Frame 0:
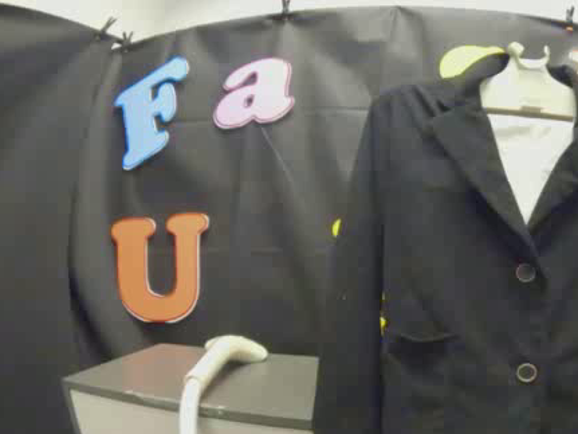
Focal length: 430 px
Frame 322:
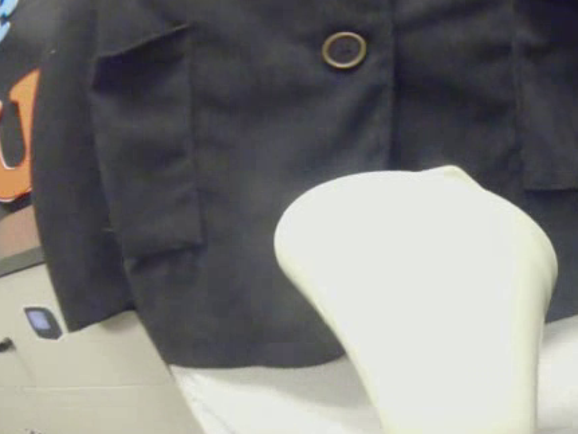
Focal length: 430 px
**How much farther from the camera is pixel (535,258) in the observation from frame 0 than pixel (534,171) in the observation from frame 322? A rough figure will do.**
192 millimetres.

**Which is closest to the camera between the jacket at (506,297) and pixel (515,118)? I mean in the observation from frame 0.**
The jacket at (506,297).

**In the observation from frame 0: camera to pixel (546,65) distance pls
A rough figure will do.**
Roughly 509 millimetres.

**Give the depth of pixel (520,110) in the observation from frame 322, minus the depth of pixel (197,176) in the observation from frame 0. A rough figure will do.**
-857 millimetres.

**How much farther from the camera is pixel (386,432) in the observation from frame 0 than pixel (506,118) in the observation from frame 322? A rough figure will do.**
203 millimetres.

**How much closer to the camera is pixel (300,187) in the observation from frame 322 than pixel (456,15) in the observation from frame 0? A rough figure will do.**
765 millimetres.

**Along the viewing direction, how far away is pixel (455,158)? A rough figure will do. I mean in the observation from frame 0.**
Roughly 462 millimetres.

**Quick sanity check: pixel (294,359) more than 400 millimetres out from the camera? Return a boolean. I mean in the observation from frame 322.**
False

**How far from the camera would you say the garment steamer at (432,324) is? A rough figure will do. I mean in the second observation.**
Roughly 114 millimetres.

